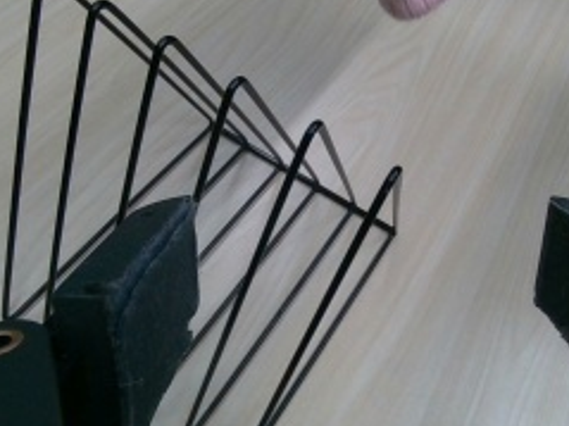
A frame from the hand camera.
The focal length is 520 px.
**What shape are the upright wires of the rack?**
They are narrow, pointed loops with rounded tips, like upside-down Vs.

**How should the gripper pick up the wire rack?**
Close the jaws firmly around one of the wires and lift slowly so the rack doesn't tip or slip.

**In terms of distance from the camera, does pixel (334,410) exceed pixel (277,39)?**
No

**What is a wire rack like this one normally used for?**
Holding flat items upright, such as plates

